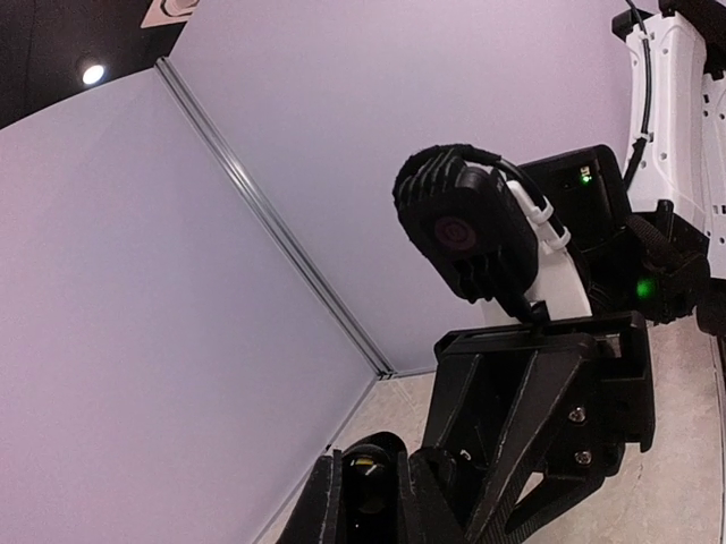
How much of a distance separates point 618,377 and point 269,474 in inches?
29.67

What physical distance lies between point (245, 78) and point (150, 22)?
7.536 feet

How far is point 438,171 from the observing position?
0.122m

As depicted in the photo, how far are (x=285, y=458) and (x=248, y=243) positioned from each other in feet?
1.534

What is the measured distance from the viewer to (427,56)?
539 millimetres

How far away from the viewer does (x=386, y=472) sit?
8.1cm

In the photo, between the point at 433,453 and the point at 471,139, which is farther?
the point at 471,139

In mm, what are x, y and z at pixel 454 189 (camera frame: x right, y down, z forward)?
(28, -25, 119)

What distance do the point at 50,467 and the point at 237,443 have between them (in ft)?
1.188

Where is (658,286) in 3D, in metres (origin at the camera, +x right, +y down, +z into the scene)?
(0.178, 0.008, 0.197)

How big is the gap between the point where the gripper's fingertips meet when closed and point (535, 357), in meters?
0.072

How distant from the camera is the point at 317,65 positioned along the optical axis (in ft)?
2.091

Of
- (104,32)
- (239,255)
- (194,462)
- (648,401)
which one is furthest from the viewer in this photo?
(104,32)

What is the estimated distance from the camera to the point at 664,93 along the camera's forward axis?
0.215 metres

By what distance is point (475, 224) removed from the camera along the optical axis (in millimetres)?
125

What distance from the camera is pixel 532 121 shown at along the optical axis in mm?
517

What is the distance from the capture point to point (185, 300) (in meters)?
0.722

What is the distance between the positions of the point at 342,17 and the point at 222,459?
813 millimetres

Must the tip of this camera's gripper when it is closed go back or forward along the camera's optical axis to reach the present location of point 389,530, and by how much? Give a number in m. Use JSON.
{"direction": "back", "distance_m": 0.034}

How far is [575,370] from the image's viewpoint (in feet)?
0.378

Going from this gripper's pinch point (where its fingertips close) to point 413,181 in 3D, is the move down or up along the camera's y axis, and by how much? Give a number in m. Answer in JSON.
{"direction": "up", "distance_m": 0.081}

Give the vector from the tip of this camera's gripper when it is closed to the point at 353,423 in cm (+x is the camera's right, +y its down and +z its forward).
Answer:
(-2.5, 27.1, 72.3)

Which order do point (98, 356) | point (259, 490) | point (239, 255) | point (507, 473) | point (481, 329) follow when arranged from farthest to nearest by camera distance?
1. point (239, 255)
2. point (259, 490)
3. point (98, 356)
4. point (481, 329)
5. point (507, 473)

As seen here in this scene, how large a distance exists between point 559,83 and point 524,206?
457mm

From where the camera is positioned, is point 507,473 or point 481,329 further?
point 481,329

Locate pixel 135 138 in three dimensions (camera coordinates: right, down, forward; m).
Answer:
(-0.490, -0.287, 0.730)

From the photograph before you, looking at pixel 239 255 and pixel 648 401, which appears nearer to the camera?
pixel 648 401
